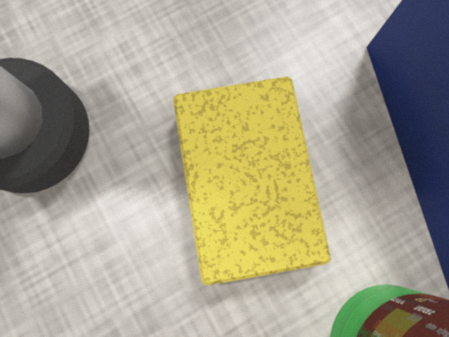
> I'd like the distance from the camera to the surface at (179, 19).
In camera coordinates, the surface at (179, 19) has a depth of 10.8 inches.
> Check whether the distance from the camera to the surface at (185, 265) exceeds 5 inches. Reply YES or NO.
YES.
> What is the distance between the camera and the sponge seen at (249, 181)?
The estimated depth of the sponge seen at (249, 181) from the camera is 8.6 inches.
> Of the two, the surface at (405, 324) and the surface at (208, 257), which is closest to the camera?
The nearer to the camera, of the surface at (405, 324) and the surface at (208, 257), is the surface at (405, 324).
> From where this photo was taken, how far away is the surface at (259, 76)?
The camera sees the surface at (259, 76) at a depth of 10.5 inches.
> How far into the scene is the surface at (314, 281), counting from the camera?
Seen from the camera, the surface at (314, 281) lies at a depth of 9.5 inches.
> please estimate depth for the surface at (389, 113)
Looking through the camera, the surface at (389, 113) is about 10.3 inches away.
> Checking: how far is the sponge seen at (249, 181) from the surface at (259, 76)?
The actual distance between the sponge seen at (249, 181) and the surface at (259, 76) is close to 3.4 inches.
